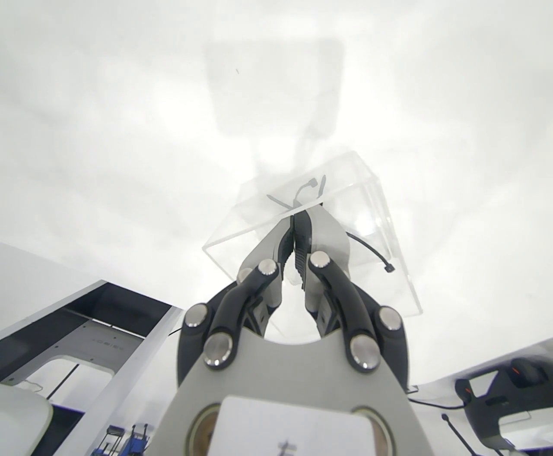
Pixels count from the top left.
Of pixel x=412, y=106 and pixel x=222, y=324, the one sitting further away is pixel x=412, y=106.
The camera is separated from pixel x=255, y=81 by 10 centimeters.
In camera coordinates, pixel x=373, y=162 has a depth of 12 centimeters.
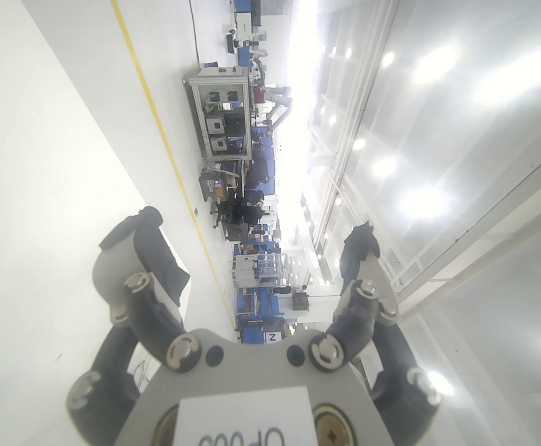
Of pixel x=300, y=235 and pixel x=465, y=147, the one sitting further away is pixel x=300, y=235.
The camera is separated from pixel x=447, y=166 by 312 centimeters.
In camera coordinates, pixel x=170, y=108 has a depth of 225 centimeters.
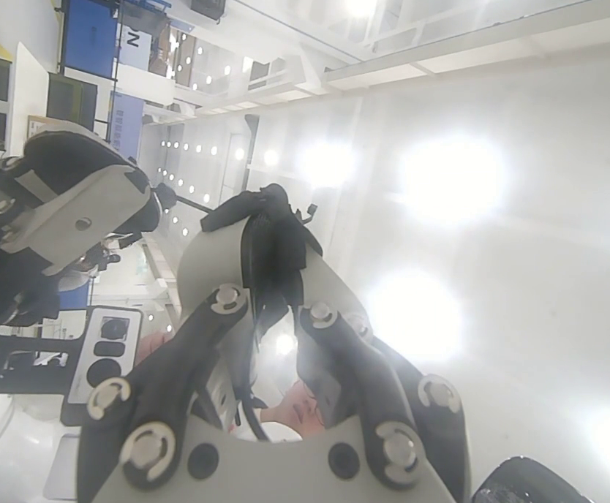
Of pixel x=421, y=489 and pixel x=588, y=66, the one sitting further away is pixel x=588, y=66.
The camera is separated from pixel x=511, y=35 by 313 centimeters.
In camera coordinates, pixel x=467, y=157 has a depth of 370 centimeters.
